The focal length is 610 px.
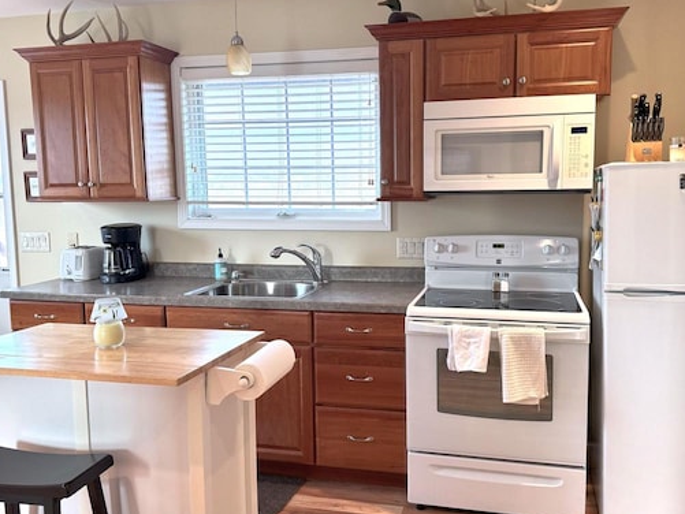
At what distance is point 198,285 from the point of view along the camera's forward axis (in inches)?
132

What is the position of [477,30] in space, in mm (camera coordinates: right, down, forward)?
(620, -1035, 2732)

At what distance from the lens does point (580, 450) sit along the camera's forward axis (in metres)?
2.44

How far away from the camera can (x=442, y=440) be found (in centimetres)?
260

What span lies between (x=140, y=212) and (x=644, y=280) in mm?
2777

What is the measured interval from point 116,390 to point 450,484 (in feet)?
4.78

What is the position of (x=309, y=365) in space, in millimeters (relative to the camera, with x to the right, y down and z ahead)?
(-150, 506, 2842)

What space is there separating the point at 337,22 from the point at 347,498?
7.87 ft

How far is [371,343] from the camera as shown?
275 centimetres

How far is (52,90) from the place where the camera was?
335 centimetres

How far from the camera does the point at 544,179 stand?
2677 mm

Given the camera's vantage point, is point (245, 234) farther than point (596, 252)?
Yes

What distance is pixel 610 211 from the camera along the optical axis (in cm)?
231

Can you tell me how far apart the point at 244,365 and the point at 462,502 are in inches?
51.4

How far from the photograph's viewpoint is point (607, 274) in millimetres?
2326

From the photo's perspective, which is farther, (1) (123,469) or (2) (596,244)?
(2) (596,244)

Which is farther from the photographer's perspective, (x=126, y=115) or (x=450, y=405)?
(x=126, y=115)

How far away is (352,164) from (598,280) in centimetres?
143

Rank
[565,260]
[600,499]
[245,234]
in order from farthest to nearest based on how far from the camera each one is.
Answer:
[245,234] > [565,260] > [600,499]

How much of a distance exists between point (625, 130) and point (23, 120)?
3.47m

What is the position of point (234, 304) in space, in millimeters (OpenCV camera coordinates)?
(-510, 223, 2913)

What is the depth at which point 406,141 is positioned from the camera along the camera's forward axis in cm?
288

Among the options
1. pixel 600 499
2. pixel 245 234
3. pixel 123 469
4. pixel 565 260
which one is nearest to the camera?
pixel 123 469
